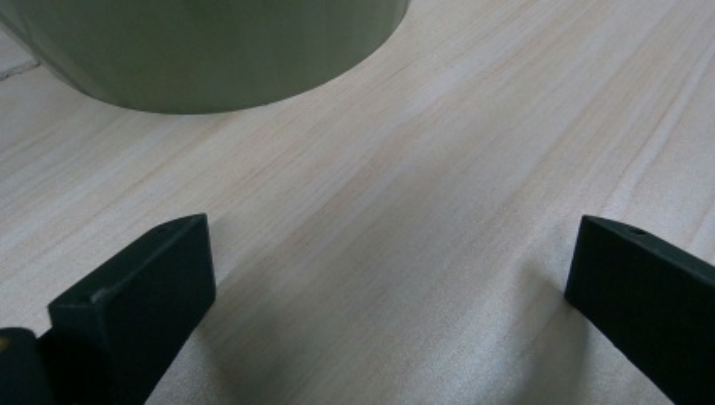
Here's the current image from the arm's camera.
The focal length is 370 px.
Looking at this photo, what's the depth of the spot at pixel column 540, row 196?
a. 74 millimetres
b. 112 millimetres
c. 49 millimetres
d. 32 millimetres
b
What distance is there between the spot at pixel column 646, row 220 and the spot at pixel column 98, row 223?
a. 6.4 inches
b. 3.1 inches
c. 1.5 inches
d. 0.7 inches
a
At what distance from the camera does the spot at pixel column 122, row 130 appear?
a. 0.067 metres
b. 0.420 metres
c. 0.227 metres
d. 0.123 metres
d
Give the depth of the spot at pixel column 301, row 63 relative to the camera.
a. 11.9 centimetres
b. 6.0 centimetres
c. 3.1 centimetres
a
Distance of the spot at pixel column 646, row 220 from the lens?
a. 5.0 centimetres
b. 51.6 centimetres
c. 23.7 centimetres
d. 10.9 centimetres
d
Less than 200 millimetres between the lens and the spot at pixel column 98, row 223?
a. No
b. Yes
b
